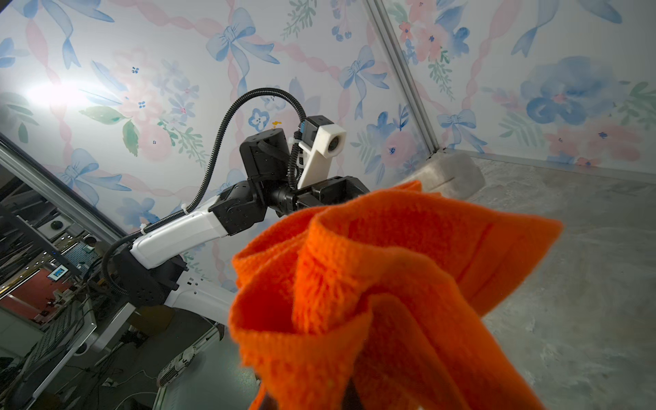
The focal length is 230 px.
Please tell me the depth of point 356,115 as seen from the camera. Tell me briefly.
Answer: The distance between the lens and point 356,115 is 78.0cm.
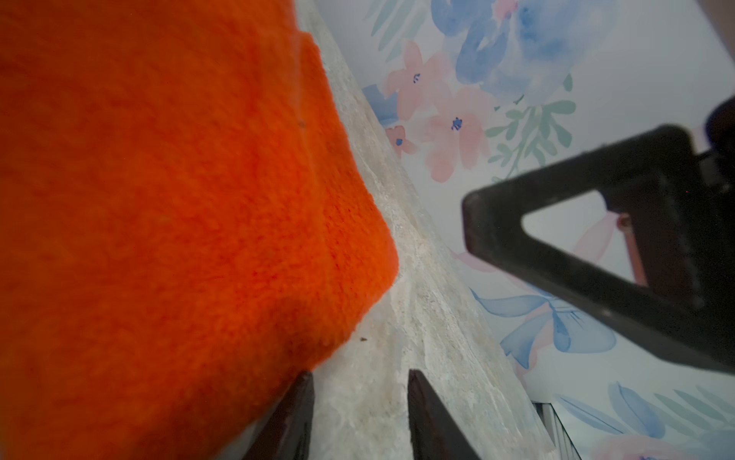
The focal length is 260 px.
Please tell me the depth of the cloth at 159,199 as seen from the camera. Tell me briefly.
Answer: The distance between the lens and the cloth at 159,199 is 6.6cm.
